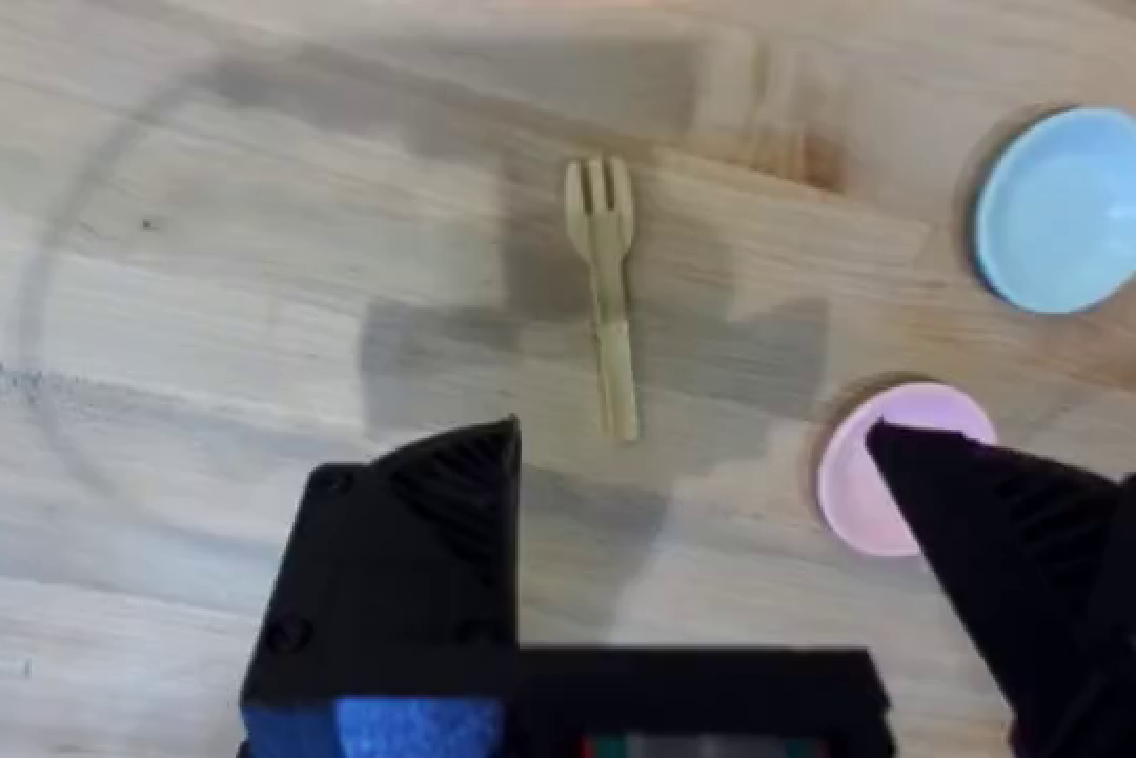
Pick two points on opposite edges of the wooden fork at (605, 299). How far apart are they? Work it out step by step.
Physical span ≈ 11.1 cm
Opposite edges: (596, 156), (614, 434)
Apparent span = √((614 − 596)² + (434 − 156)²) = 279 px
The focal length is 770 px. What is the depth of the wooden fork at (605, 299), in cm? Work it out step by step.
Depth = focal length × physical span ÷ apparent span = 770 × 11.1 ÷ 279 = 30.6 cm
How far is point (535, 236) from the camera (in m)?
0.295
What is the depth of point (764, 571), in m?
0.347
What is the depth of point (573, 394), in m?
0.314
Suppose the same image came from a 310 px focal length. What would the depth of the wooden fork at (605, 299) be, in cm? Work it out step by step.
Depth = focal length × physical span ÷ apparent span = 310 × 11.1 ÷ 279 = 12.3 cm
